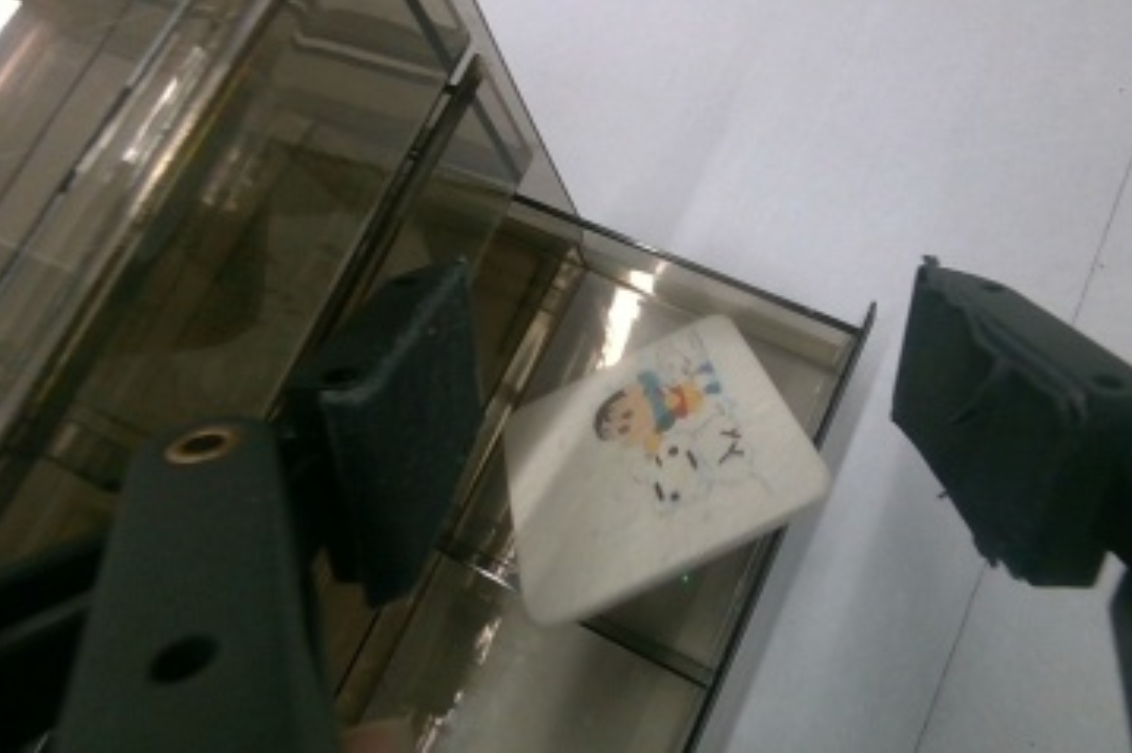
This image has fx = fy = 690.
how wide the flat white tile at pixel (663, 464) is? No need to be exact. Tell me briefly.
Around 6 cm across.
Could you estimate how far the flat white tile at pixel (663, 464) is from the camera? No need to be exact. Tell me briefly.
Approximately 14 cm.
